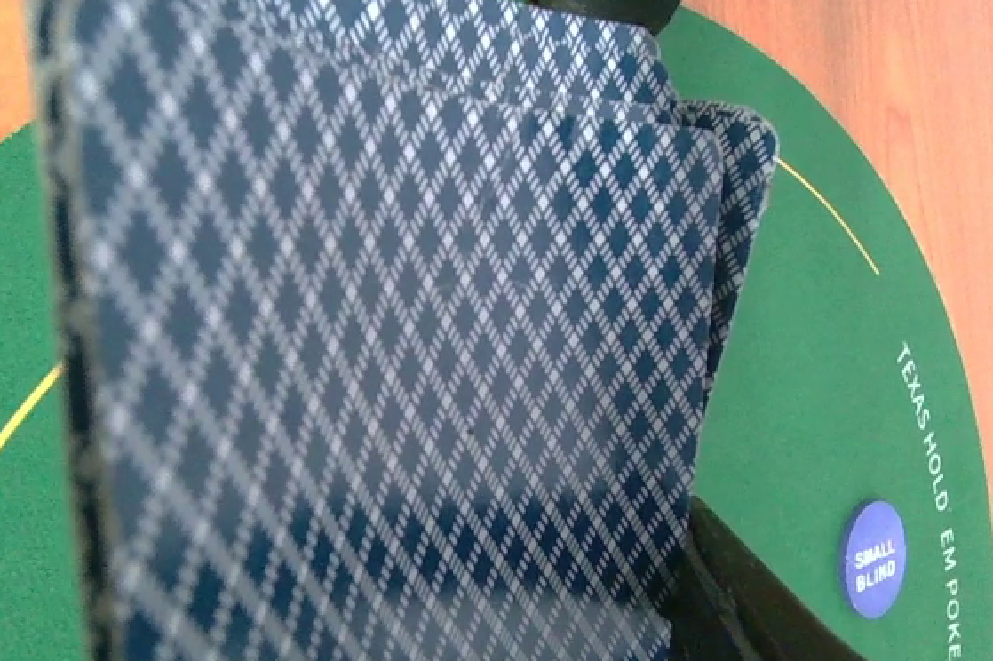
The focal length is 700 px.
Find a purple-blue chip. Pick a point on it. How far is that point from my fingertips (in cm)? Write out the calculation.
Where the fingertips would meet: at (519, 523), depth ~ 9.6 cm
Purple-blue chip: at (874, 537), depth ~ 28.4 cm
Forward = object depth - fingertip depth = 28.4 - 9.6 = 18.8 cm
Right of the fingertips ~ 14.9 cm
Down from the fingertips ~ 7.1 cm
Distance = sqrt(forward**2 + right**2 + down**2) = sqrt(18.8**2 + 14.9**2 + 7.1**2) = 25.0 cm
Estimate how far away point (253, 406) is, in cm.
5.0
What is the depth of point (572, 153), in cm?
6.2
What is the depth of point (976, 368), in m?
0.357
